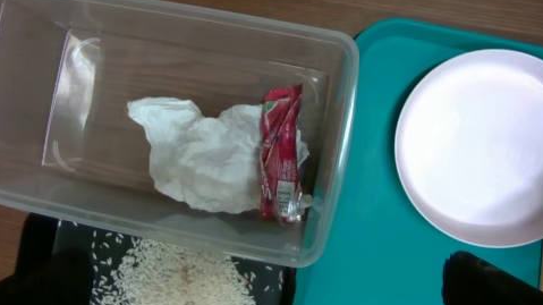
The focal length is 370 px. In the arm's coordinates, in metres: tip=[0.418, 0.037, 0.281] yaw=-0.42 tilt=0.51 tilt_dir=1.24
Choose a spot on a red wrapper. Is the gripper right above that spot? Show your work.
Red wrapper: pixel (282, 100)
Going straight down, the gripper lands at: (282, 184)
Gap right in the image ≈ -0.001 m
Gap up in the image ≈ 0.080 m
Image right, in the arm's axes = (cos(yaw), sin(yaw)) = (cos(-0.42), sin(-0.42)) = (0.913, -0.408)
Image up, in the arm's axes = (-sin(yaw), cos(yaw)) = (0.408, 0.913)
Move = gap right * image right + gap up * image up = -0.001 * (0.913, -0.408) + 0.080 * (0.408, 0.913) = (0.032, 0.073) m
Target = tip + move = (0.418, 0.037) + (0.032, 0.073) = (0.450, 0.110) m
Distance to move = sqrt(0.032^2 + 0.073^2) = 0.080 m
Lined up (within 0.02 m)? 0.080 >= 0.02, so no
